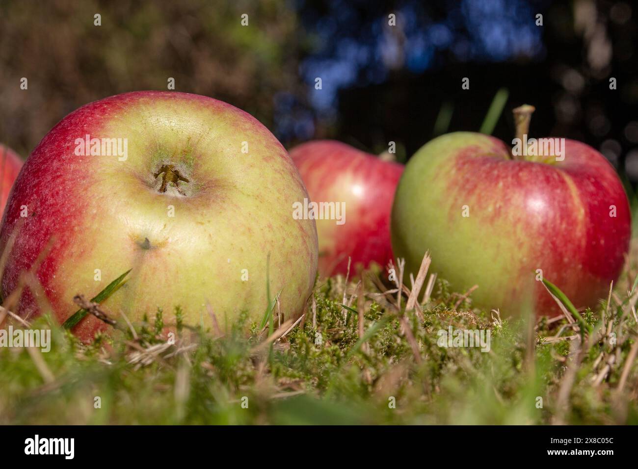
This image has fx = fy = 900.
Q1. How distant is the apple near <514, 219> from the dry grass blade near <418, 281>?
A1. 4.1 cm

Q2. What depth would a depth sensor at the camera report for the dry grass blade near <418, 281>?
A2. 25.6 cm

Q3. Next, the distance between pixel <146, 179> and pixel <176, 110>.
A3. 2.2 cm

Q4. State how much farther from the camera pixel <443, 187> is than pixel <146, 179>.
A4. 4.4 cm

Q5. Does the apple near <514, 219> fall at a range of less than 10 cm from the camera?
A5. no

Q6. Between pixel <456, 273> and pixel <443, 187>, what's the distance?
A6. 2.8 cm

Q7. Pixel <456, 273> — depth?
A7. 28.4 cm

